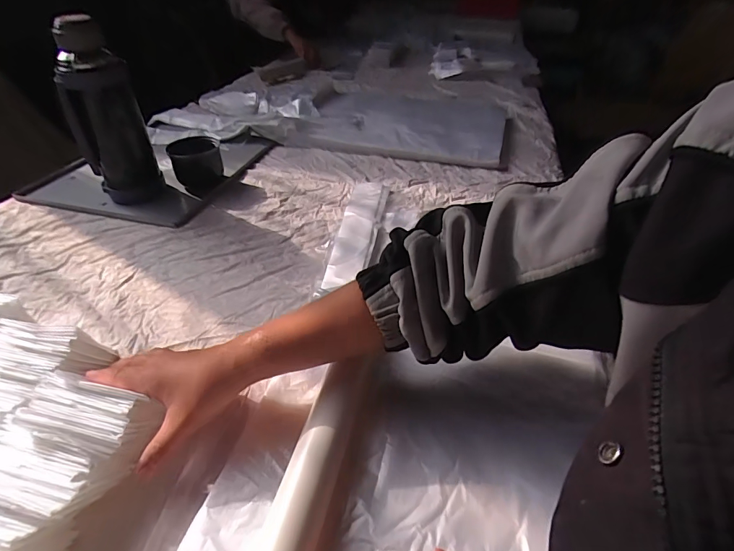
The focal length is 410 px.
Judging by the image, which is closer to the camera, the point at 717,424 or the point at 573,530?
the point at 717,424

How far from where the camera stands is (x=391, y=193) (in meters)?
0.71

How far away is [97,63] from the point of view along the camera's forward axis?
56.0cm

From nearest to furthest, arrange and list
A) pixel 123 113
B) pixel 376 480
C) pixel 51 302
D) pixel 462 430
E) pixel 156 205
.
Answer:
pixel 376 480, pixel 462 430, pixel 51 302, pixel 123 113, pixel 156 205

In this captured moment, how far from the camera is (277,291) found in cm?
52.3

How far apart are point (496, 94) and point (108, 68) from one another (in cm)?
99.3

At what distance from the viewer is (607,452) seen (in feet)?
0.60

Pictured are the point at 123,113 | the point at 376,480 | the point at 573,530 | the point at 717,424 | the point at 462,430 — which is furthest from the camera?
the point at 123,113

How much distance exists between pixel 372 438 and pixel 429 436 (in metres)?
0.05

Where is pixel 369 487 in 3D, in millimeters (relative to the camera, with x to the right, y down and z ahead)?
(2, 171, 337)

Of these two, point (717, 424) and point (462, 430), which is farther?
point (462, 430)

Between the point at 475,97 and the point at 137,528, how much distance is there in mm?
1193

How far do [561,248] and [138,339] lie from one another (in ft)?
1.44

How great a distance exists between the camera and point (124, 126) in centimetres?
64.8

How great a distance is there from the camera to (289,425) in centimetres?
37.5

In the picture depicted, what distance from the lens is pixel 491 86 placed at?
122.4 cm

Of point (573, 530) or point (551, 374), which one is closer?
point (573, 530)

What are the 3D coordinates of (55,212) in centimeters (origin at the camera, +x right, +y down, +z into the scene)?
(-51.4, -10.4, 66.0)

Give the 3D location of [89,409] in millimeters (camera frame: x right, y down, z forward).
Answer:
(-225, 108, 330)

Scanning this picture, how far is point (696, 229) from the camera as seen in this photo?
0.614 ft

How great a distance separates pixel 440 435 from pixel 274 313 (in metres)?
0.23

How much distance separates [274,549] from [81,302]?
39.5cm

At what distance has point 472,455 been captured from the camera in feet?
1.18
